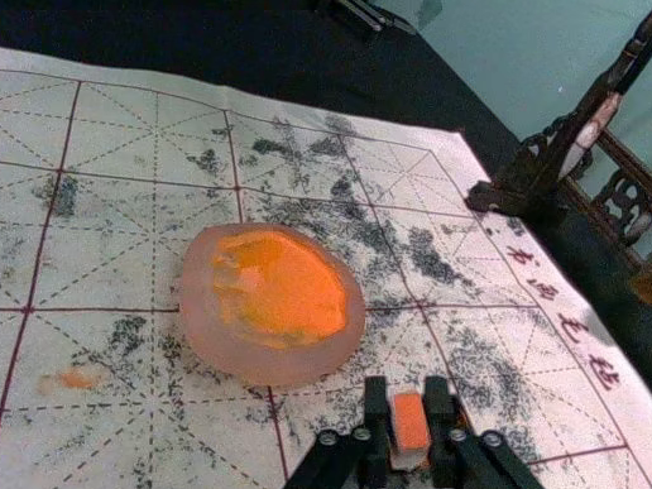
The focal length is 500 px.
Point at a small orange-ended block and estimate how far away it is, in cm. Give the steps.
Location: (412, 435)
Edges: (410, 469), (411, 392)
Size in the image = √((411 − 410)² + (469 − 392)²) = 77 px
Real size ≈ 2.3 cm
Distance = focal length × real size ÷ size in the image = 500 × 2.3 ÷ 77 = 14.9 cm
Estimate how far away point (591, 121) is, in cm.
36.3
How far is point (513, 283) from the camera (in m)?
0.365
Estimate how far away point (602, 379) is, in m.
0.315
